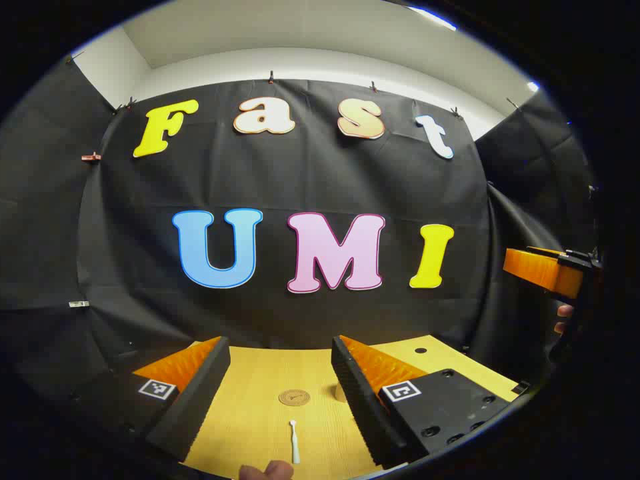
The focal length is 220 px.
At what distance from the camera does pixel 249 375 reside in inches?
21.99

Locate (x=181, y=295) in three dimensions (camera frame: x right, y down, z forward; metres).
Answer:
(-0.510, 0.240, 0.650)

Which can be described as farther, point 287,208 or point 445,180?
point 445,180

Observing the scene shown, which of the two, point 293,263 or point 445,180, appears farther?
point 445,180

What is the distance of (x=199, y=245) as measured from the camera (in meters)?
0.650

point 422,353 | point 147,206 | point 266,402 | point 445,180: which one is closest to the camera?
point 266,402

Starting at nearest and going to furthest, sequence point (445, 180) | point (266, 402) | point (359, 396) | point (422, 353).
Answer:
point (359, 396)
point (266, 402)
point (422, 353)
point (445, 180)

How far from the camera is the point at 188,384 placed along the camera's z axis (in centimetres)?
6.6

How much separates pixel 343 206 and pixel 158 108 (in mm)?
1060

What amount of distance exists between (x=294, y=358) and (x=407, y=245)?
2.198 ft

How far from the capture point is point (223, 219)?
671mm

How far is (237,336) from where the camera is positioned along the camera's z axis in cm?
72.7

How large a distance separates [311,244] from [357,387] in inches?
25.56

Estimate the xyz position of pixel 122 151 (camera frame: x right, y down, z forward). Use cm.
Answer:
(-88.6, -49.5, 58.0)

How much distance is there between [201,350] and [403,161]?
3.062 ft

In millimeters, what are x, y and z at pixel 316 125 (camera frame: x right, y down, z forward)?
(5, -533, 764)

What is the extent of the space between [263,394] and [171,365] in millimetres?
586

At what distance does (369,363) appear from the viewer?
10.5cm

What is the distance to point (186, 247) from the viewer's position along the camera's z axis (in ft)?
2.098

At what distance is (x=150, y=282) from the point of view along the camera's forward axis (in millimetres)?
605

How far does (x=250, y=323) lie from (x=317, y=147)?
810mm

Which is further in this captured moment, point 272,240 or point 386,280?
point 386,280

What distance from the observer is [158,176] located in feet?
2.043
